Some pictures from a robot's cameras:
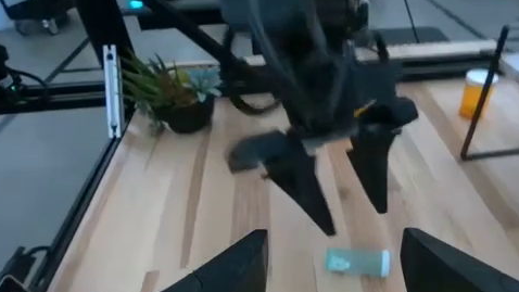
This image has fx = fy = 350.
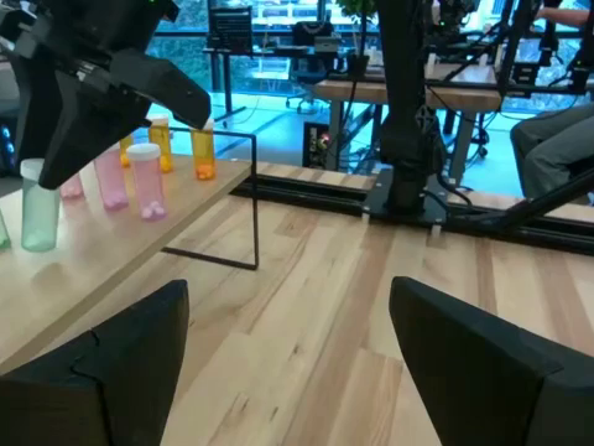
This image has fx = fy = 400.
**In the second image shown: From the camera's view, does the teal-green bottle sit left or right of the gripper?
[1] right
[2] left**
2

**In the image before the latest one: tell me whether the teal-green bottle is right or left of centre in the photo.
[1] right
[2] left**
1

